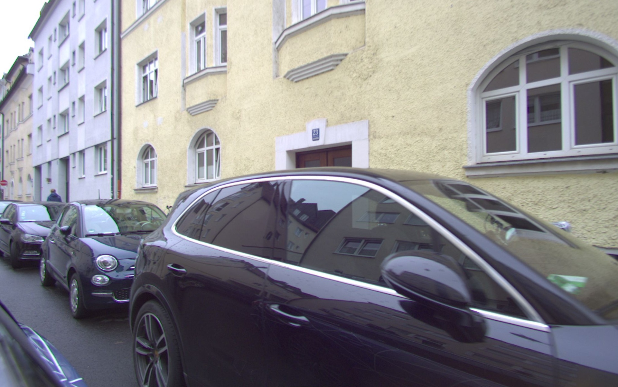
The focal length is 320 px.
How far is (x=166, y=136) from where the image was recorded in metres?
11.0

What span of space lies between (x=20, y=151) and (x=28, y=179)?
350 centimetres

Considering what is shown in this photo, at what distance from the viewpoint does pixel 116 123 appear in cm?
1387

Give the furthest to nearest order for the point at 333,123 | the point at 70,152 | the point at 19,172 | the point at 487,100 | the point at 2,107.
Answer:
the point at 2,107, the point at 19,172, the point at 70,152, the point at 333,123, the point at 487,100

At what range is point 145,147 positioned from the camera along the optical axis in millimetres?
12293

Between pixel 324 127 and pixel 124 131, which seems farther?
pixel 124 131

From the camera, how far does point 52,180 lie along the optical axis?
2097 centimetres

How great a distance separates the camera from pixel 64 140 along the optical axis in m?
19.2

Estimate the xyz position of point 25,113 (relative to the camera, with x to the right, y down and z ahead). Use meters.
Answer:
(-24.25, -6.67, 27.95)

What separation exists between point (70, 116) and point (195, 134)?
13257 millimetres

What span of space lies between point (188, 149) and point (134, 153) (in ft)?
13.4

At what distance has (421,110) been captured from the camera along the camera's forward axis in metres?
5.30

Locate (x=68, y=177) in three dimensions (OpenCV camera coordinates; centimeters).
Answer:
(-1467, -88, 1995)

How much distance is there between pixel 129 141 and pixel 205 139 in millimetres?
5146

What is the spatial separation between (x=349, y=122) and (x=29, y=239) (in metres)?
7.33

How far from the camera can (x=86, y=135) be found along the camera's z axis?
1638cm

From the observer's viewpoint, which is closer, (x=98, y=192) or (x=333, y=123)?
(x=333, y=123)

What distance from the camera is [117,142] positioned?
13.8 meters

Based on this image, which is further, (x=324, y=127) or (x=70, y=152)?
(x=70, y=152)

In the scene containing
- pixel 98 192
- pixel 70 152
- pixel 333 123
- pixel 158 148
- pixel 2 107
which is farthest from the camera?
pixel 2 107

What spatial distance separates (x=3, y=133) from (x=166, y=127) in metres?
38.0

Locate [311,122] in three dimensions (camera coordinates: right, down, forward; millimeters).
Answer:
(149, -1423, 6731)

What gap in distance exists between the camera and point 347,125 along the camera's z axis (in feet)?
20.2
